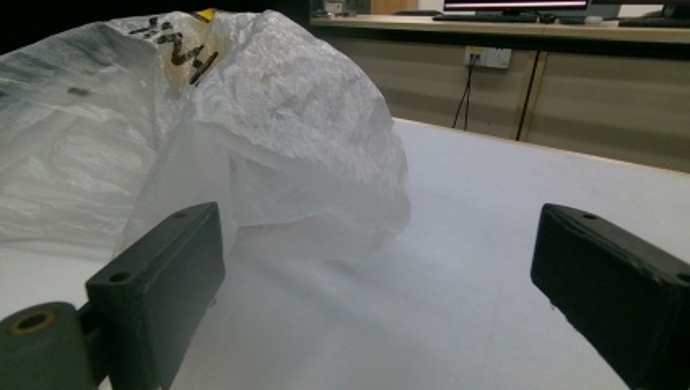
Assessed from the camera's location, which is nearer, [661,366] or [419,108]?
[661,366]

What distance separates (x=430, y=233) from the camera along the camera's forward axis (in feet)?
0.969

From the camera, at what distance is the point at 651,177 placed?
0.381 m

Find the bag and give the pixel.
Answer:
[244, 138]

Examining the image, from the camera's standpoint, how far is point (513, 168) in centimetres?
40.5

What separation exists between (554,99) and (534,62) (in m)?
0.170

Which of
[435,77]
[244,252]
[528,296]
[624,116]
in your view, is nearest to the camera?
[528,296]

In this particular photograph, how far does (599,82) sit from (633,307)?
5.250ft

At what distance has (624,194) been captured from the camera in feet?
1.152

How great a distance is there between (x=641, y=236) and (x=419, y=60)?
4.759 feet

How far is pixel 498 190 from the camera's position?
14.05 inches

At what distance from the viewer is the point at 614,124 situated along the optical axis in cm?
134.7

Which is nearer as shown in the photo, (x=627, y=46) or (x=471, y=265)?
(x=471, y=265)

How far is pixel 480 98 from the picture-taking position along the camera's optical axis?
1531 mm

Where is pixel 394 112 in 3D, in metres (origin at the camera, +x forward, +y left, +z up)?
(1.765, -0.250, 0.407)

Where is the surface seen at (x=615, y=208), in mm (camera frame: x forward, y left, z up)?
(327, -253, -13)

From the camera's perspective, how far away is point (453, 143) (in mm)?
475

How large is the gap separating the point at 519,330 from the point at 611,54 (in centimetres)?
104.8
